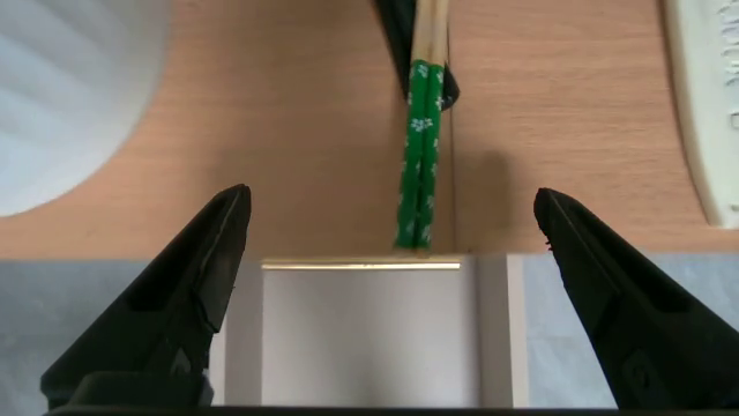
**how much farther is point (x=468, y=341) compared to point (x=609, y=318)
(1) 0.152 meters
(2) 0.316 meters
(3) 0.455 meters
(4) 0.219 meters**
3

